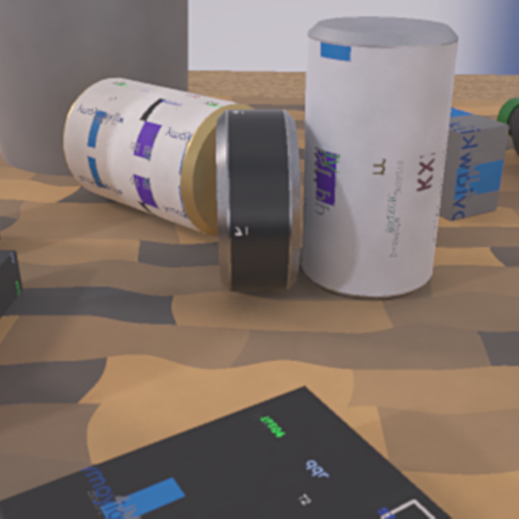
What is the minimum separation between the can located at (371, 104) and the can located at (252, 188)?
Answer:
0.5 centimetres.
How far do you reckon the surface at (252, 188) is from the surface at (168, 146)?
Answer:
9.4 centimetres.
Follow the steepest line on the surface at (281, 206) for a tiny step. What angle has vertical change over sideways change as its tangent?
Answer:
71 degrees.
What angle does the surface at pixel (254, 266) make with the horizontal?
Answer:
69 degrees.
